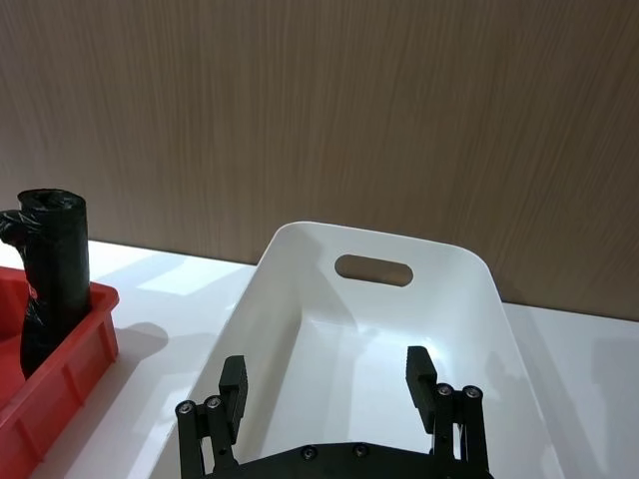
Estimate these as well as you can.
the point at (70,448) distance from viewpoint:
29.6 cm.
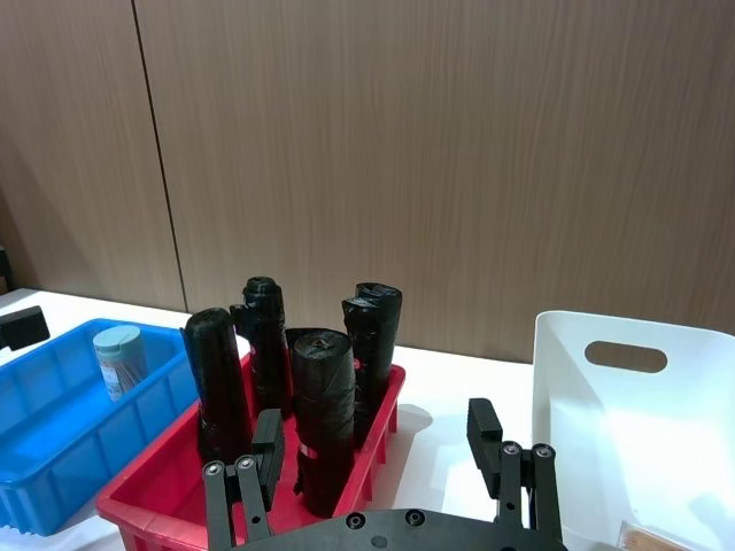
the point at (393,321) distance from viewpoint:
42.6 cm.
